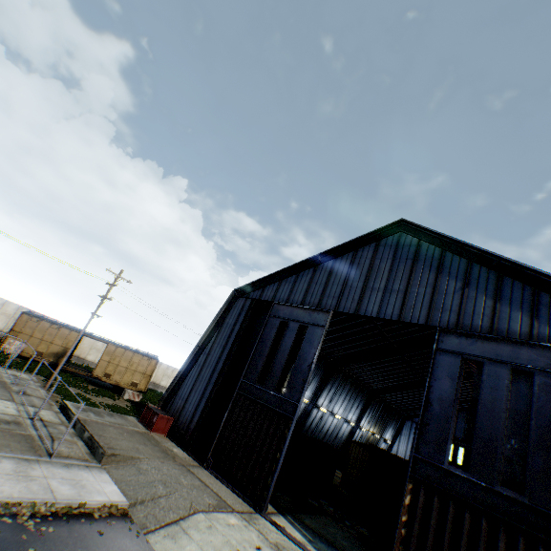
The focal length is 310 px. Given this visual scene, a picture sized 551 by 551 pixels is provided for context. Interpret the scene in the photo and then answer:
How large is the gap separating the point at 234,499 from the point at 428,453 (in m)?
9.10

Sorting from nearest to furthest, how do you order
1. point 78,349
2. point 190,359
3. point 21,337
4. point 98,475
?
1. point 98,475
2. point 190,359
3. point 21,337
4. point 78,349

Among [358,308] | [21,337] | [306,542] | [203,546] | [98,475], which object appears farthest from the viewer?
[21,337]

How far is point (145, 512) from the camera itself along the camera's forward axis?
11281mm

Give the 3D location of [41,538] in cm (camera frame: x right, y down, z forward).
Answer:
(-626, 702, 813)

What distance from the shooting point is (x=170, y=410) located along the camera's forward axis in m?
21.6

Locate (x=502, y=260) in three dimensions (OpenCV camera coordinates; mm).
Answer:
(10403, -687, 14224)

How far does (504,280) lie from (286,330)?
11393 millimetres

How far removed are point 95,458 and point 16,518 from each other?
549 cm

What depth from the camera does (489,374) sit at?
12.3 m

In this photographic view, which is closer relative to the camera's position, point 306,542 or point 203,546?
point 203,546

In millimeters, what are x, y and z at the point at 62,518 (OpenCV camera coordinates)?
(-6476, 7377, 9243)

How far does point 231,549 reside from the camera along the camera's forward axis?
1040 centimetres

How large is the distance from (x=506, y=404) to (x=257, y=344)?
42.3 feet

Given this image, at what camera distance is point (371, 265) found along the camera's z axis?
18.3m

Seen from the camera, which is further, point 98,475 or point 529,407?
point 98,475

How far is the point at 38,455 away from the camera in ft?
38.4

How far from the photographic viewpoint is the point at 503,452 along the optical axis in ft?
36.4

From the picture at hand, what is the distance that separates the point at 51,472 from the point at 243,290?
15.2 m

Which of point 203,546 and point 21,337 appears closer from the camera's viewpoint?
point 203,546

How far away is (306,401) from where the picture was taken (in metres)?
33.4

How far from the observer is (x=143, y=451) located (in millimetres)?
15604

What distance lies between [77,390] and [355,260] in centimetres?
2420
